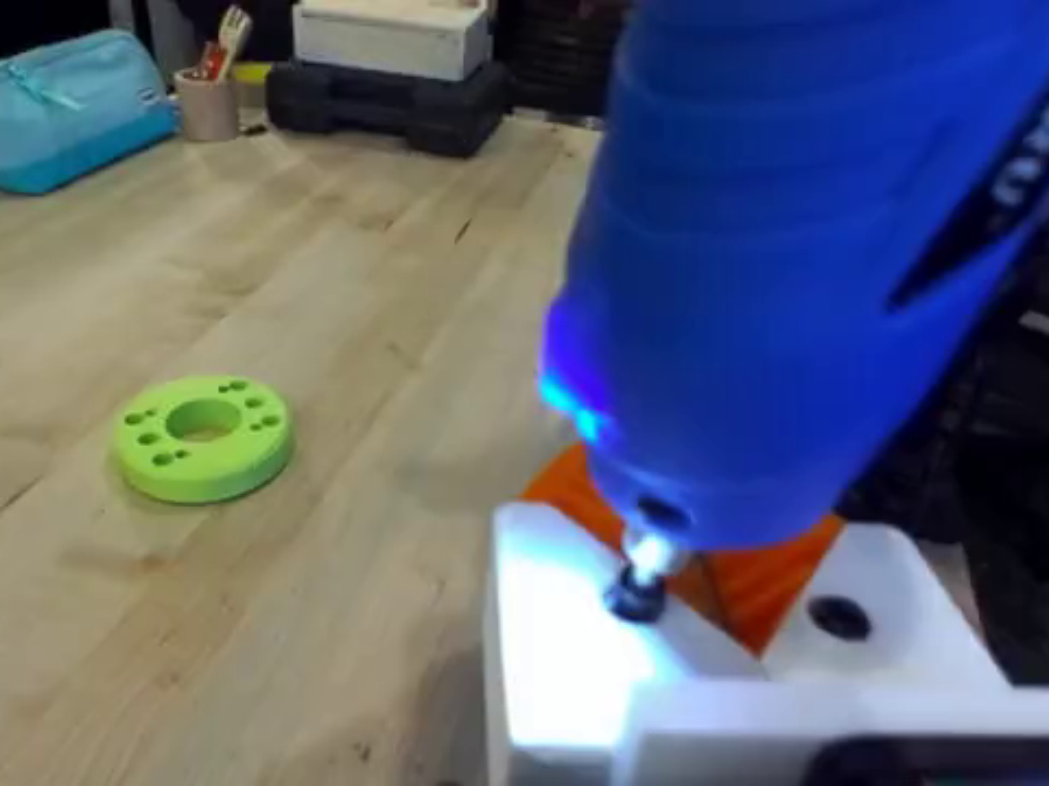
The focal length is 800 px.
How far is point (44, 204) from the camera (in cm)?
66.6
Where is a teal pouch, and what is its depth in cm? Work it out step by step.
Location: (49, 112)
Edges: (39, 49), (73, 178)
Span in the image = √((73 - 39)² + (178 - 49)²) = 133 px
Real span ≈ 11.1 cm
Distance = focal length · real span / span in the image = 800 · 11.1 / 133 = 66.8 cm
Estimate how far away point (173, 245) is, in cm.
61.9
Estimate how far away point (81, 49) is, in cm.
72.4
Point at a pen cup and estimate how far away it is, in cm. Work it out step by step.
Location: (208, 97)
Edges: (205, 82), (209, 141)
Span in the image = √((209 - 205)² + (141 - 82)²) = 59 px
Real span ≈ 5.6 cm
Distance = focal length · real span / span in the image = 800 · 5.6 / 59 = 75.9 cm
